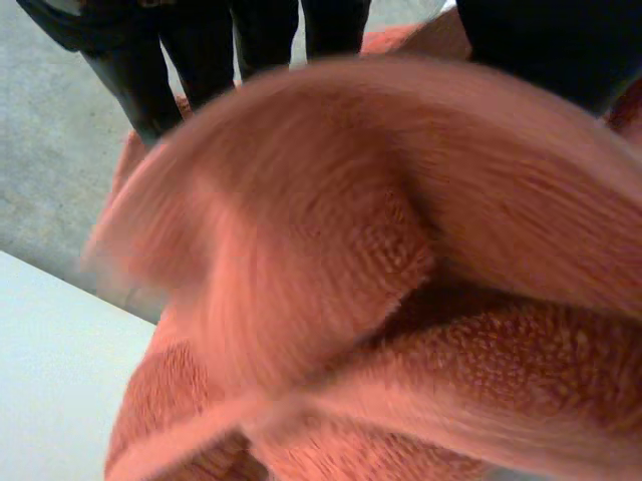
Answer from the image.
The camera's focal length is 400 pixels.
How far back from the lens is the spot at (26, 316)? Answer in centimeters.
35.2cm.

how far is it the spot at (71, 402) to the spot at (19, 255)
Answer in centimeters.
23.1cm.

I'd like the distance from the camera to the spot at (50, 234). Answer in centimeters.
43.9cm.

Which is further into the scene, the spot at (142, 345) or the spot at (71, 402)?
The spot at (142, 345).

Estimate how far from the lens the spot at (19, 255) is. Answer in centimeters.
43.6cm.

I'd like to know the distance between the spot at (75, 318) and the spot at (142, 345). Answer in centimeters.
7.0cm.

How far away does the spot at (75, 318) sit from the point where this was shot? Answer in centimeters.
39.0cm.

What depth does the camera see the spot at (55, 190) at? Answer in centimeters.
43.2cm.

